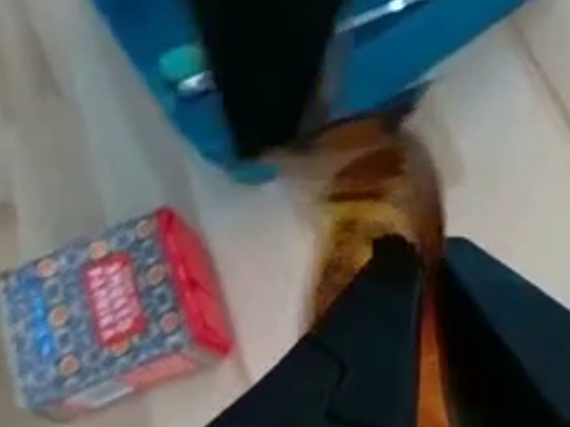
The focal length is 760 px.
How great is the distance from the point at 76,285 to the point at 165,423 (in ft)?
0.24

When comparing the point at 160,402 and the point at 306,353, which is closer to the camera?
the point at 306,353

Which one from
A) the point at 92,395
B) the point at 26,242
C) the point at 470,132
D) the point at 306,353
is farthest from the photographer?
the point at 26,242

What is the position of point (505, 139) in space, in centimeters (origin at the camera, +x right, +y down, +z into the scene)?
(10.9, -3.7, 36.8)

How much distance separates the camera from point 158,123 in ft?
1.35

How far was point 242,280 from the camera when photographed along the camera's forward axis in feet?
1.22

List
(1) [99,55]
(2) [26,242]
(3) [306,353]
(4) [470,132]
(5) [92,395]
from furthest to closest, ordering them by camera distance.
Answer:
(1) [99,55] > (2) [26,242] > (4) [470,132] > (5) [92,395] > (3) [306,353]

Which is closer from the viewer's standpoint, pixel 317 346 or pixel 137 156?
pixel 317 346

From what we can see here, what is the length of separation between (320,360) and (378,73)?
0.964ft

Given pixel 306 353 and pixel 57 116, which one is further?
pixel 57 116

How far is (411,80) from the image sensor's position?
0.38 metres

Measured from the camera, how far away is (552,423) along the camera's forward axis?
65 millimetres

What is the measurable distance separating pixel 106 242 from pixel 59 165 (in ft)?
0.29

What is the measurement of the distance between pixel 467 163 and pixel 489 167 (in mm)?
10

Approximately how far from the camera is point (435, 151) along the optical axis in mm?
374

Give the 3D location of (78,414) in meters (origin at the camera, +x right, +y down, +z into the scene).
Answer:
(-0.089, 0.087, 0.353)

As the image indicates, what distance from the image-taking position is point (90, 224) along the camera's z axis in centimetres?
40.0

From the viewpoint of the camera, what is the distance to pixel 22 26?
1.496ft

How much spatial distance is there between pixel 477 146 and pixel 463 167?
13 mm

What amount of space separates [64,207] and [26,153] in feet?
0.14

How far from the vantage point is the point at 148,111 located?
1.367 ft

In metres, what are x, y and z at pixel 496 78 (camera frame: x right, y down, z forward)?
(0.109, -0.069, 0.381)

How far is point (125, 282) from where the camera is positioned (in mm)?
338
